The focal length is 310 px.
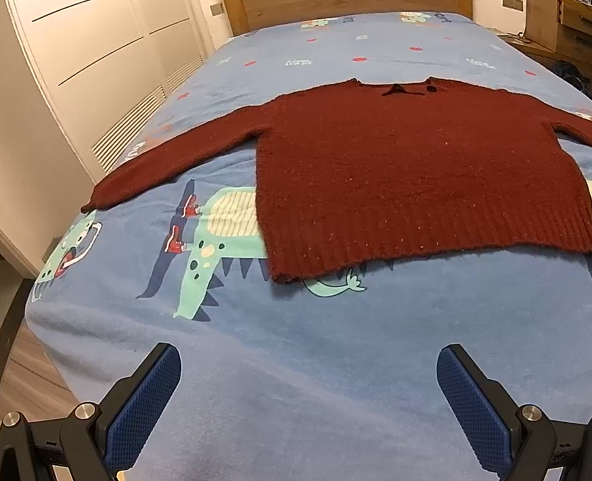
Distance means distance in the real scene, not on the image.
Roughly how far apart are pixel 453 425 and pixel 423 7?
216.5 cm

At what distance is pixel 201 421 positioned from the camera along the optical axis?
22.3 centimetres

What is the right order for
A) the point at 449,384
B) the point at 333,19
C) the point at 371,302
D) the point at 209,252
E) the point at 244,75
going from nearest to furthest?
the point at 449,384, the point at 371,302, the point at 209,252, the point at 244,75, the point at 333,19

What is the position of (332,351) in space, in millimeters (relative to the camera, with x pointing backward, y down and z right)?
(-254, 97, 31)

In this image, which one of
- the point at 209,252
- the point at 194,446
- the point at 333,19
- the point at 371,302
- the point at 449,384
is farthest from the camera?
the point at 333,19

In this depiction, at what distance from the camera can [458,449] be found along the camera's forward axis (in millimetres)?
170

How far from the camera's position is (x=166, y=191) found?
1.565 feet

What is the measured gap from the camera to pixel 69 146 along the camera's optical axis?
866mm

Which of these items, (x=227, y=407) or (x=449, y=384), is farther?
(x=227, y=407)

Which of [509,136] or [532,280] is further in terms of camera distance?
[509,136]

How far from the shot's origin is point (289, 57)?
2.975ft

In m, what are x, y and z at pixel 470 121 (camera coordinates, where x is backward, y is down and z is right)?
(-0.415, -0.200, 0.283)

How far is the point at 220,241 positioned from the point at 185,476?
26.7 centimetres

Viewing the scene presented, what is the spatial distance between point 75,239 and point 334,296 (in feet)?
1.627

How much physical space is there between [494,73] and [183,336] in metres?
0.948

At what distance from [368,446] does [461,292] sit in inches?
6.46

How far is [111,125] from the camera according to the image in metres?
1.064

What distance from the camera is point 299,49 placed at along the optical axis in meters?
0.976

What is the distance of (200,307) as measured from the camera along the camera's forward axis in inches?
12.20

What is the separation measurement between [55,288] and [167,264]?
0.245 m

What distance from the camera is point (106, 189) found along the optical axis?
538mm

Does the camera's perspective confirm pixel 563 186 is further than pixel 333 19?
No

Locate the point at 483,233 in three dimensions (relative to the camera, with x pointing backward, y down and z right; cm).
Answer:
(-28.2, -1.0, 20.0)
